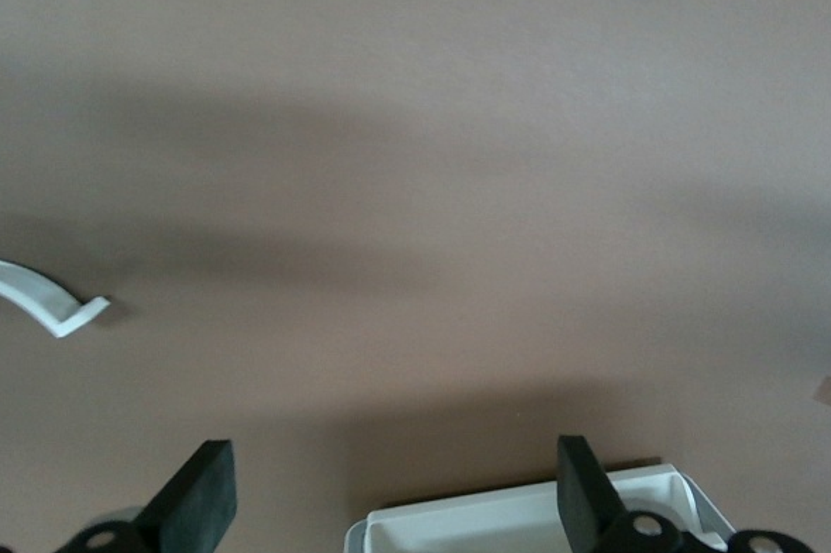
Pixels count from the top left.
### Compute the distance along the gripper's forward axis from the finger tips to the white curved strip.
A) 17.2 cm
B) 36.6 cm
A)

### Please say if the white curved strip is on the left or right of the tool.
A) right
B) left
B)

